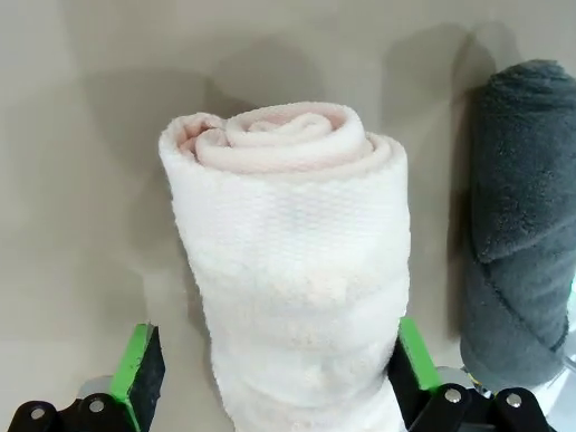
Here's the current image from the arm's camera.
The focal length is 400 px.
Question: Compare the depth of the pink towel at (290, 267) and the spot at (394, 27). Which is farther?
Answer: The spot at (394, 27).

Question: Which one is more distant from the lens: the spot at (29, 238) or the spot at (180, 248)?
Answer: The spot at (180, 248).

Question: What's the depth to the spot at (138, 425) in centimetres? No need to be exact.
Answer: 10 centimetres.

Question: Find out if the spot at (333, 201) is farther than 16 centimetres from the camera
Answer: No.

